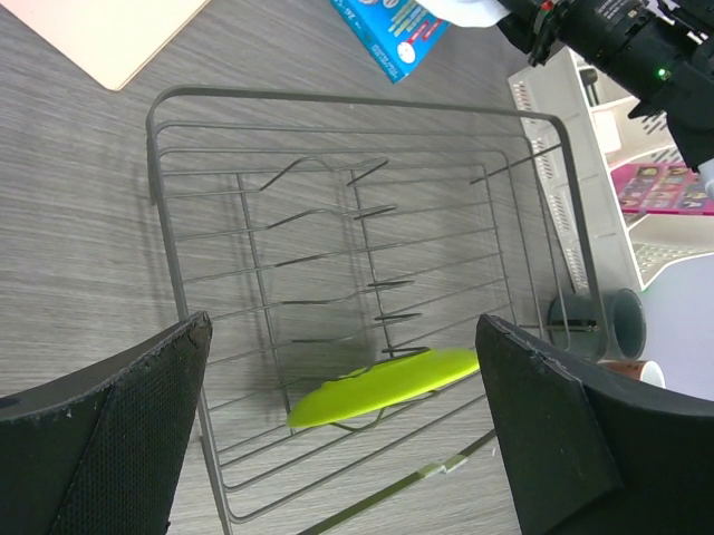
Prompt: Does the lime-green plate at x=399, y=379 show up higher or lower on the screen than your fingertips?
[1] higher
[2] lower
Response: [2]

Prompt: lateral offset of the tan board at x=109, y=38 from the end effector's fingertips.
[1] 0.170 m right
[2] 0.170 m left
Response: [2]

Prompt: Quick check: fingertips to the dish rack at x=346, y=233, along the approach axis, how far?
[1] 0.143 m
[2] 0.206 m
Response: [2]

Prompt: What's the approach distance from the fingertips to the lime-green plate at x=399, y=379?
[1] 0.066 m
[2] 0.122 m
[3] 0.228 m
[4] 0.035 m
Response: [4]

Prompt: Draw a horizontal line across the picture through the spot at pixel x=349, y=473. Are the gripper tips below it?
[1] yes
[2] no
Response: [2]

